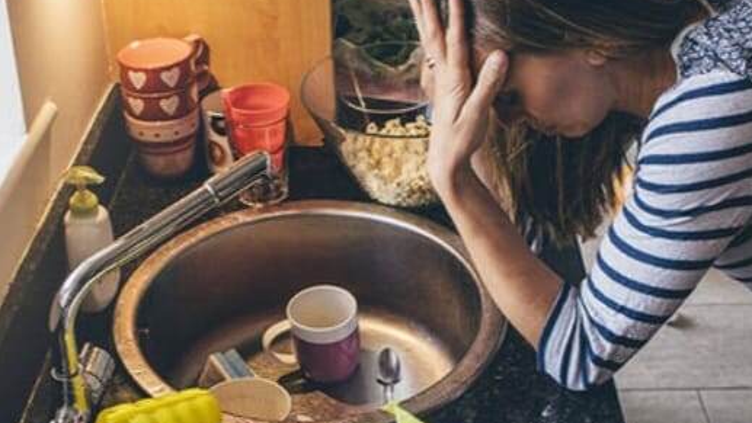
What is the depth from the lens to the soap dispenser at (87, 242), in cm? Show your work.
Opposite edges: (76, 165), (100, 312)
Physical span across the view: about 15.5 cm
Apparent span = sqrt((100 - 76)^2 + (312 - 165)^2) = 149 px
Focal length: about 1230 px
Depth = focal length * physical span / apparent span = 1230 * 15.5 / 149 = 128.0 cm
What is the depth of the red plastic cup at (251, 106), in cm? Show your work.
Opposite edges: (222, 104), (290, 104)
Physical span across the view: about 8.7 cm
Apparent span = 290 - 222 = 68 px
Depth = focal length * physical span / apparent span = 1230 * 8.7 / 68 = 157.4 cm
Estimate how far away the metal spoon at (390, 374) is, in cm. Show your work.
Opposite edges: (390, 346), (387, 402)
Physical span across the view: about 6.6 cm
Apparent span = sqrt((390 - 387)^2 + (402 - 346)^2) = 56 px
Depth = focal length * physical span / apparent span = 1230 * 6.6 / 56 = 145.0 cm
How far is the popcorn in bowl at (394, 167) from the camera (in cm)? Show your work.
Opposite edges: (338, 148), (427, 148)
Physical span across the view: about 11.1 cm
Apparent span = 427 - 338 = 89 px
Depth = focal length * physical span / apparent span = 1230 * 11.1 / 89 = 153.4 cm
